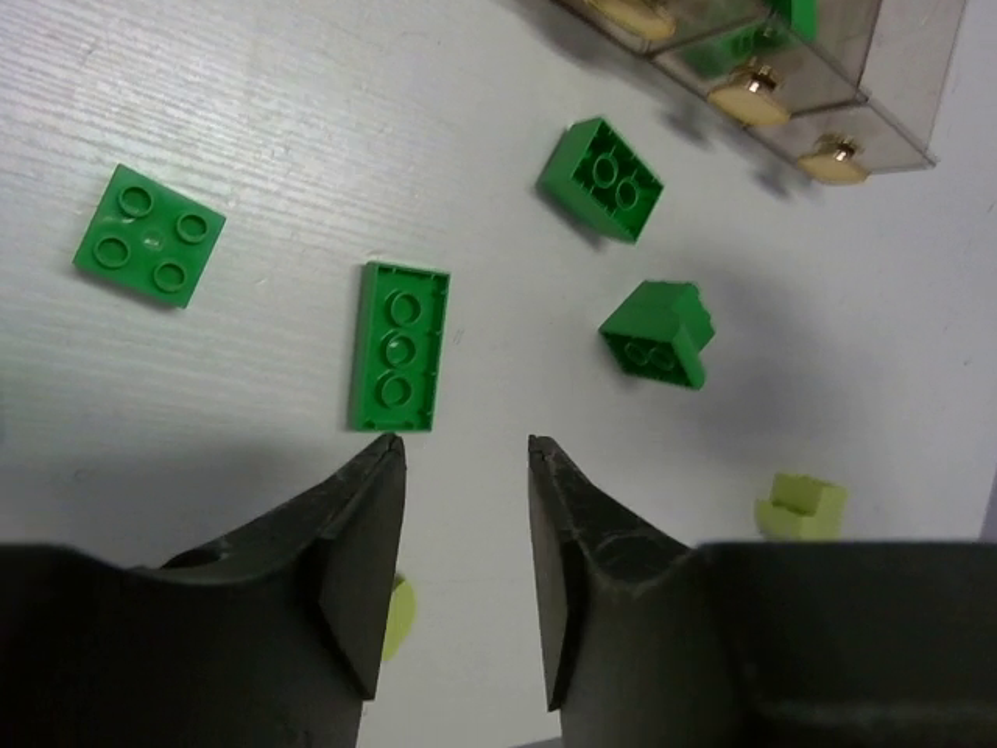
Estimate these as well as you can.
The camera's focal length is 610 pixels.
For alignment with the bright green brick @ (402,299), the direction of travel is left.
Along where the gripper points, the separation between its tips and the bright green lego @ (594,175) is 148mm.
Along where the gripper points, the separation between its tips and the bright green brick @ (402,299) is 92mm.
The left/right displacement of the bright green lego @ (594,175) relative to the tool tip is 50mm right.
